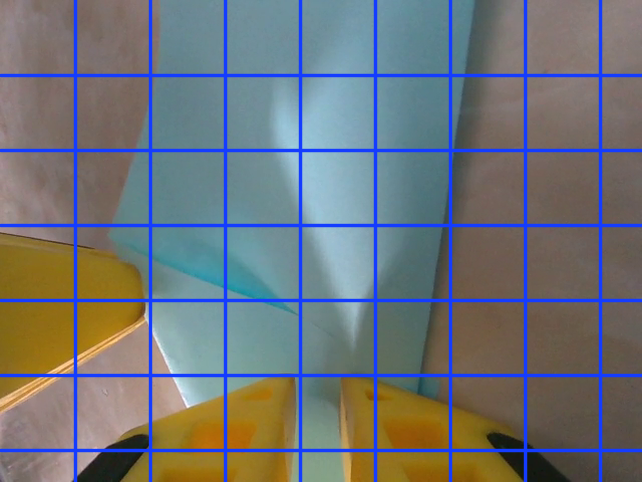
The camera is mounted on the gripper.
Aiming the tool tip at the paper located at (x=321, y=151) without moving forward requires 0 cm to the left and 5 cm up.
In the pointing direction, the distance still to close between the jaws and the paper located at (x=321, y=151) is 2 cm.
